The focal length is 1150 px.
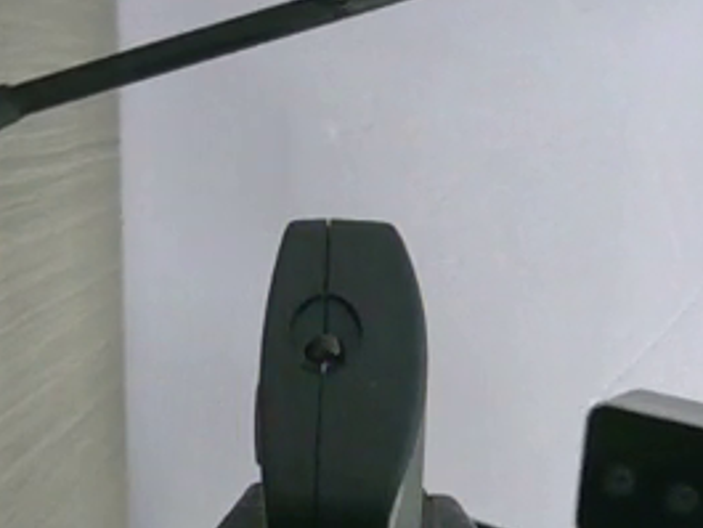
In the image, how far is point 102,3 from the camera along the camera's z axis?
2.190ft

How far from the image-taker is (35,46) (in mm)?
561

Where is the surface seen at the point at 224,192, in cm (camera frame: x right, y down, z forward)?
(-8.1, -4.4, 73.6)

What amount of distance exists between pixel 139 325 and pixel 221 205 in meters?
0.095

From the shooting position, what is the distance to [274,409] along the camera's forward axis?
0.092 meters

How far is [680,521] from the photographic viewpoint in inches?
11.46

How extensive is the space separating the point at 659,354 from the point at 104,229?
36.0cm

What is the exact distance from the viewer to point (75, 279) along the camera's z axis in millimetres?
627

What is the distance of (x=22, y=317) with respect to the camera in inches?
21.28

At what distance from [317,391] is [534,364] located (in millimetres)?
668

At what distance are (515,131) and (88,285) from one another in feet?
0.912

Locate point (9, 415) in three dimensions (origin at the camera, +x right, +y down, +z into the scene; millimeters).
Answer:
(-157, 70, 525)

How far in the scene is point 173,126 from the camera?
72.9 centimetres

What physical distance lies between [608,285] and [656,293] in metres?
0.031

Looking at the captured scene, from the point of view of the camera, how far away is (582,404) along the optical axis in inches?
29.55

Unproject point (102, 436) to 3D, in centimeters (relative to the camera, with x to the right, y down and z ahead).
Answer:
(-14.8, 10.3, 67.7)

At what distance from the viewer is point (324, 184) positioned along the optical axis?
734 mm
